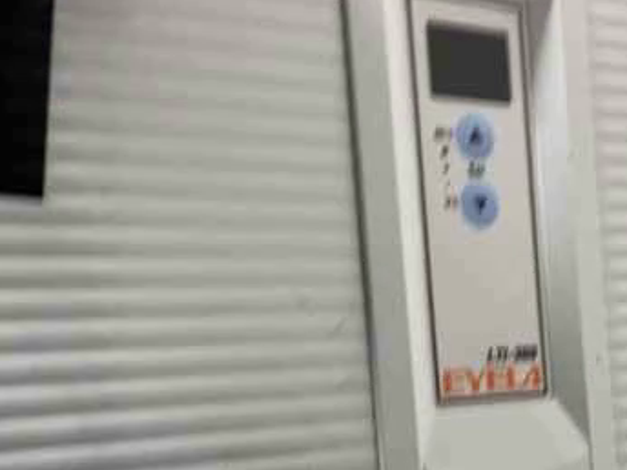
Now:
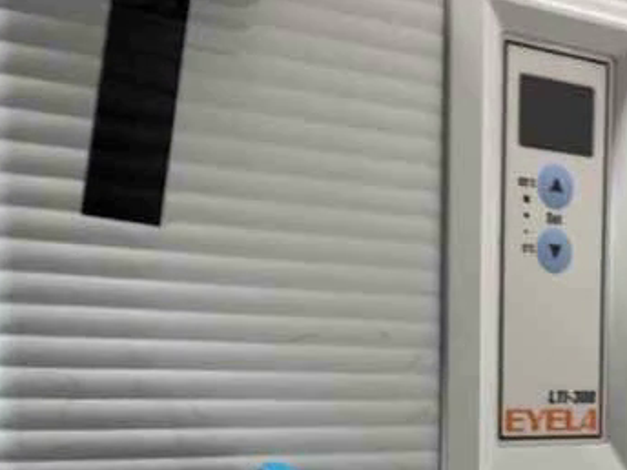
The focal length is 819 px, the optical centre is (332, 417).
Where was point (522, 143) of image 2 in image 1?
[434, 93]
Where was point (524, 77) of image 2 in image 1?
[430, 24]
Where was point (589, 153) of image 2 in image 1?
[508, 101]
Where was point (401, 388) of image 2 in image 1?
[326, 356]
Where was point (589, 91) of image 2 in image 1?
[502, 35]
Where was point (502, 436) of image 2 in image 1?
[440, 399]
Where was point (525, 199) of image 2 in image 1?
[444, 151]
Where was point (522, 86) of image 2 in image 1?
[429, 33]
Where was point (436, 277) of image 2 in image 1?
[354, 238]
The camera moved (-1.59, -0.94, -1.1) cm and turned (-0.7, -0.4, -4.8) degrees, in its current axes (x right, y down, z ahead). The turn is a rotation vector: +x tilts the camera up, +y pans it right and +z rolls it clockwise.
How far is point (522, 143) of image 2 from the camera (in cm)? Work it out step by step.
Match in image 1: (434, 93)
Lens distortion: small
With the camera's turn undone = (434, 93) rotated by (0.7, 0.4, 4.8) degrees = (468, 91)
Parallax in x = 468 − 522 = -54 px
Pixels from centre = 468 − 332 = 136 px
Depth = (focal length × move right − pixels from centre × move ahead) ÷ parallax = (819 × (-1.59) − 136 × (-1.1)) ÷ (-54) = (-1302.21 − (-149.6)) ÷ (-54) = -1152.61 ÷ (-54) = 21.3 cm
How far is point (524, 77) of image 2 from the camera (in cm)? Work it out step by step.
Match in image 1: (430, 24)
Lens distortion: small
With the camera's turn undone = (430, 24) rotated by (0.7, 0.4, 4.8) degrees = (470, 21)
Parallax in y = 21 − 77 = -56 px
Pixels from centre = 21 − 417 = -396 px
Depth = (focal length × move down − pixels from centre × move ahead) ÷ parallax = (819 × (-0.94) − (-396) × (-1.1)) ÷ (-56) = (-769.86 − 435.6) ÷ (-56) = -1205.46 ÷ (-56) = 21.5 cm
